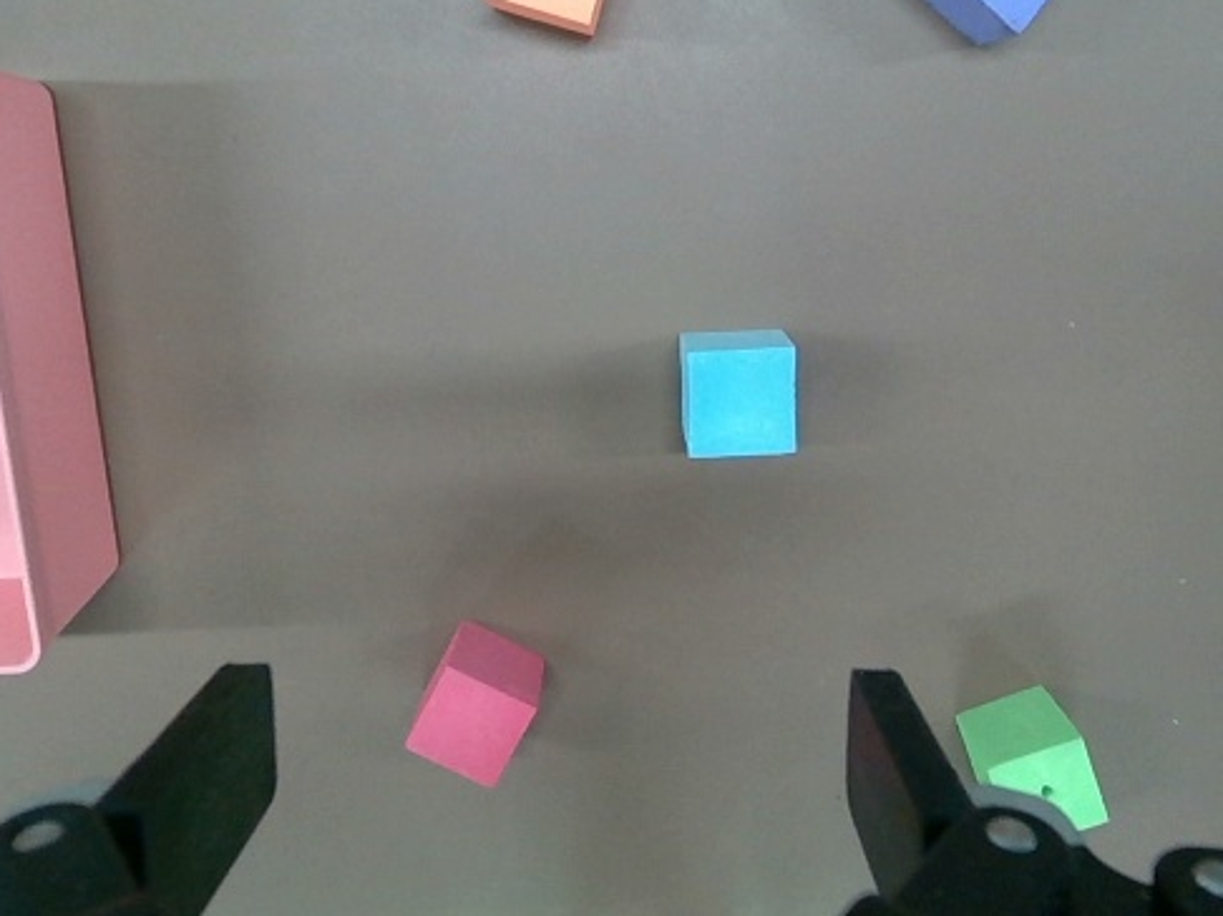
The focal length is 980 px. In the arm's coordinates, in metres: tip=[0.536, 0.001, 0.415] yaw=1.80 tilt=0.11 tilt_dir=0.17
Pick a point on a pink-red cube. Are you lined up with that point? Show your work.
Pink-red cube: at (481, 700)
Spot straight below the gripper: (614, 287)
Gap right in the picture ~ -0.079 m
Gap up in the picture ~ -0.229 m
Picture right, in the arm's axes = (cos(yaw), sin(yaw)) = (cos(1.80), sin(1.80)) = (-0.227, 0.974)
Picture up, in the arm's axes = (-sin(yaw), cos(yaw)) = (-0.974, -0.227)
Move = gap right * picture right + gap up * picture up = -0.079 * (-0.227, 0.974) + (-0.229) * (-0.974, -0.227) = (0.241, -0.025) m
Target = tip + move = (0.536, 0.001) + (0.241, -0.025) = (0.777, -0.024) m
Length of the move = sqrt(0.241**2 + (-0.025)**2) = 0.242 m
Lined up (within 0.02 m)? 0.242 >= 0.02, so no
